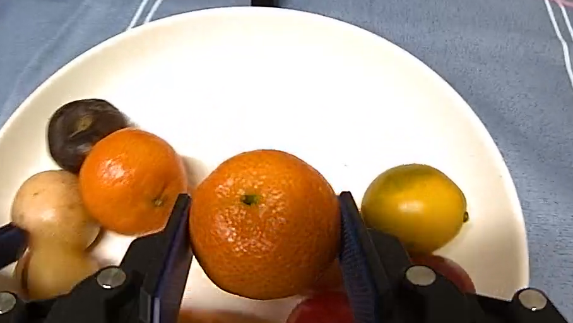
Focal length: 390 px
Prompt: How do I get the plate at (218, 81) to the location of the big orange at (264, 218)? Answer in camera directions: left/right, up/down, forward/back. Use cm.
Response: right by 2.6 / down by 4.2 / back by 11.4

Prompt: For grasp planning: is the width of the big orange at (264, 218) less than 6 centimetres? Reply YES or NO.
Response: YES

